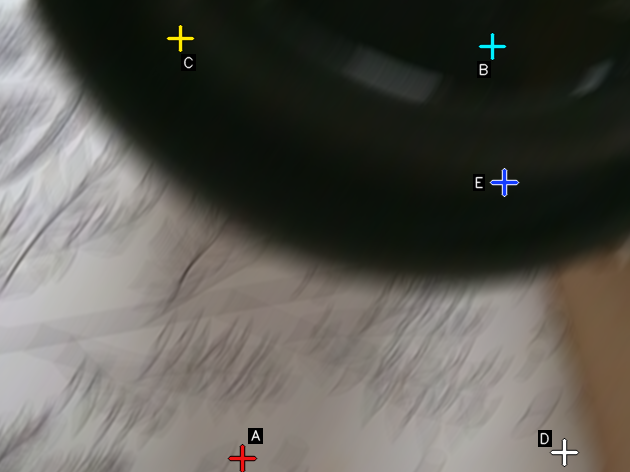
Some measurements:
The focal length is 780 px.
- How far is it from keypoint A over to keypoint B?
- 13 cm.
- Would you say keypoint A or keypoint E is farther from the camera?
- Keypoint A.
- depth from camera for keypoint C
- 7 cm.
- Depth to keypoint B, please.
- 7 cm.
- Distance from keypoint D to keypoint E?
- 14 cm.
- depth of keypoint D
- 19 cm.
